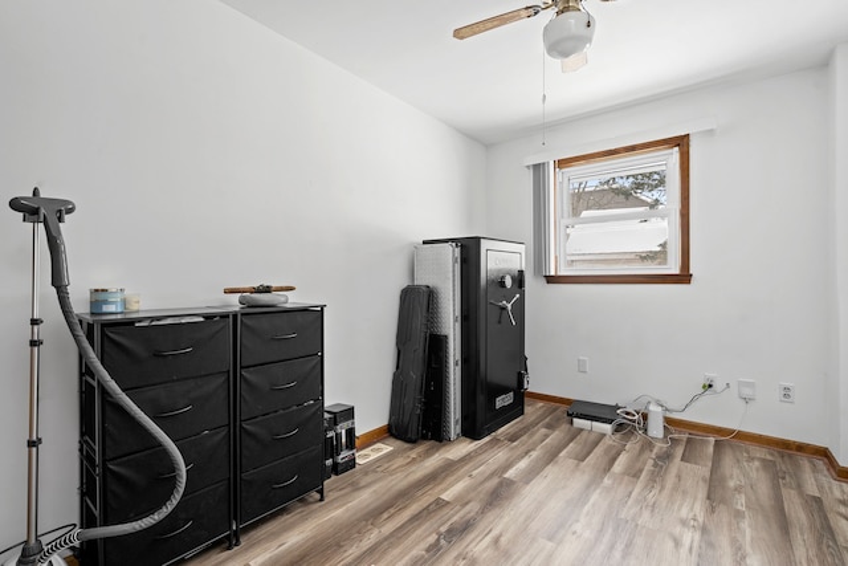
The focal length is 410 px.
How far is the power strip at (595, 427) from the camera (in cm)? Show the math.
Opposite edges: (571, 422), (613, 429)
Actual span ≈ 31.7 cm
Span in the image = √((613 − 571)² + (429 − 422)²) = 43 px
Depth = focal length × actual span / span in the image = 410 × 31.7 / 43 = 302.3 cm
